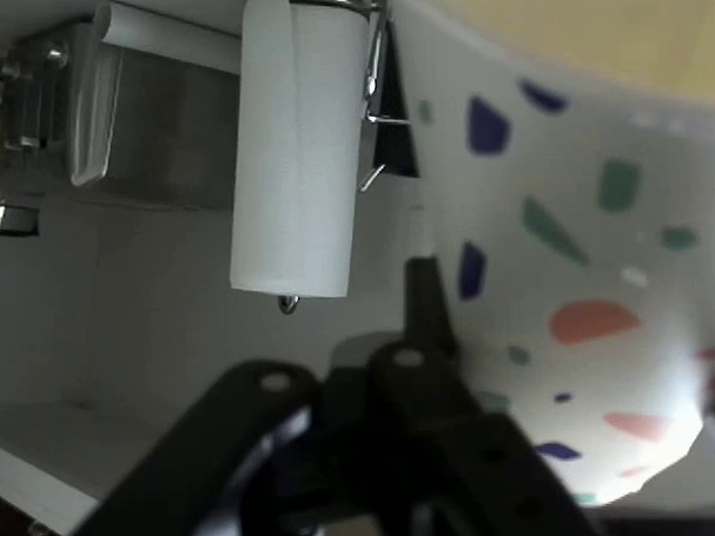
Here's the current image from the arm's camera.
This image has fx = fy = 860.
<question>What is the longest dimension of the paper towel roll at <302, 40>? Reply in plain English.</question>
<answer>The real-world length of the paper towel roll at <302, 40> comes to approximately 27.3 centimeters.</answer>
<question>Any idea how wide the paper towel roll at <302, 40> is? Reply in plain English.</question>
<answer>Width-wise, the paper towel roll at <302, 40> comes in at 11.4 centimeters.</answer>
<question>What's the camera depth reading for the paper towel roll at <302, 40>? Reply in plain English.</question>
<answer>The paper towel roll at <302, 40> is at a depth of 82.2 centimeters.</answer>
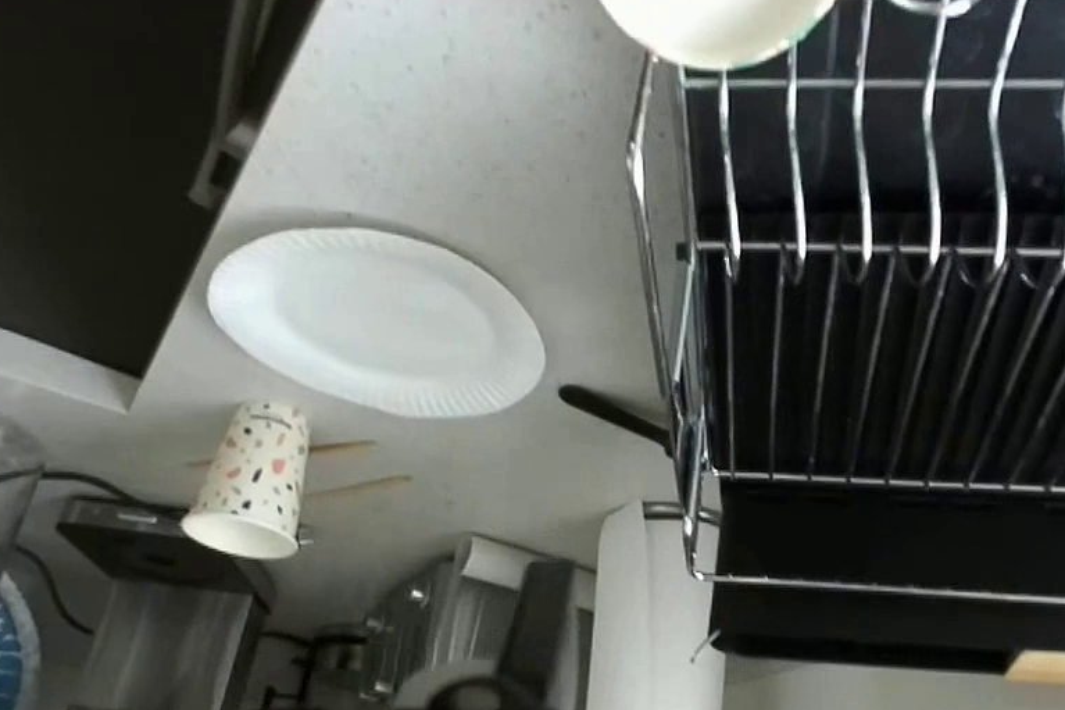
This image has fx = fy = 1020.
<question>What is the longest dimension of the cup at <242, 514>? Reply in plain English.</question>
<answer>The real-world length of the cup at <242, 514> comes to approximately 12.7 centimeters.</answer>
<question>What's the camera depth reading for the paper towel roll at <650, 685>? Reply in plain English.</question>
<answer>The paper towel roll at <650, 685> is at a depth of 87.4 centimeters.</answer>
